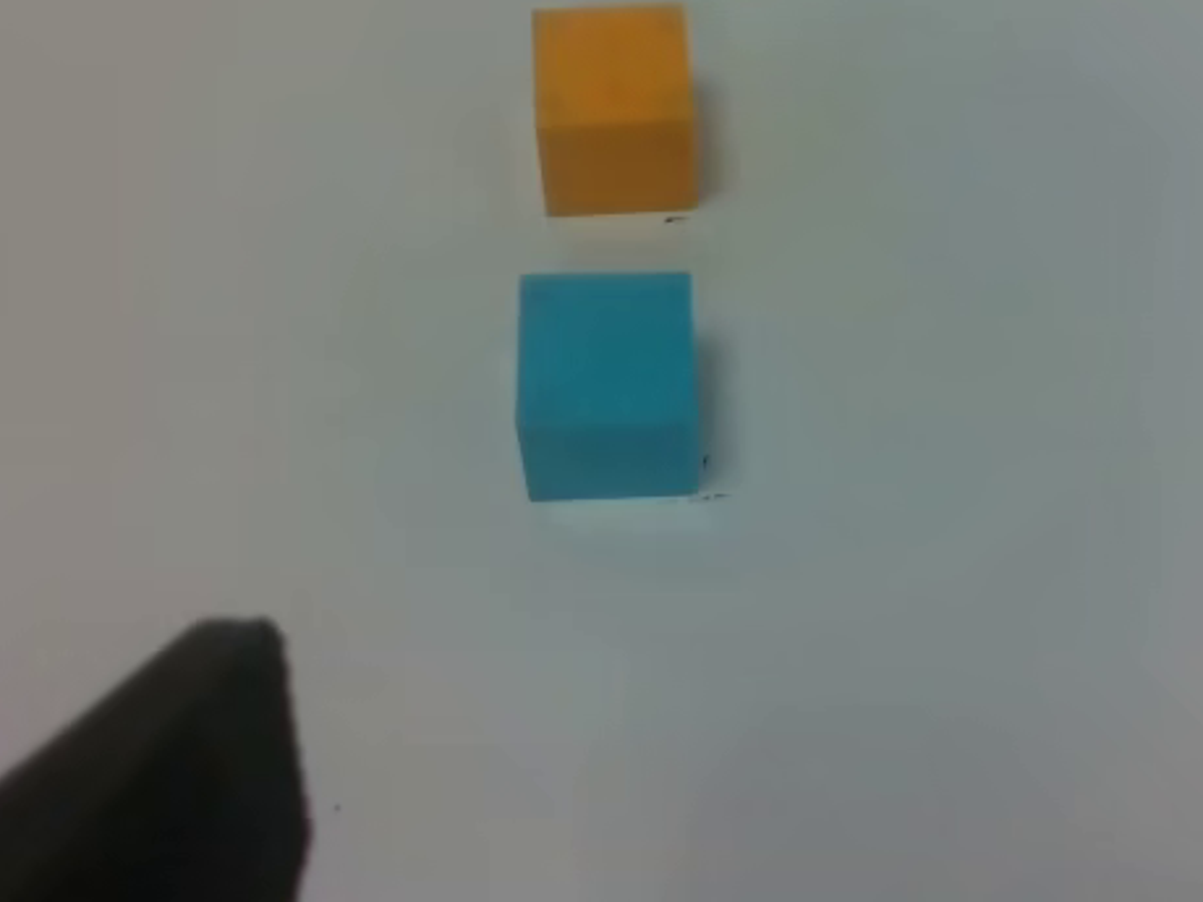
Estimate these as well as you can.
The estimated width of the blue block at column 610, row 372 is 4.0 cm.
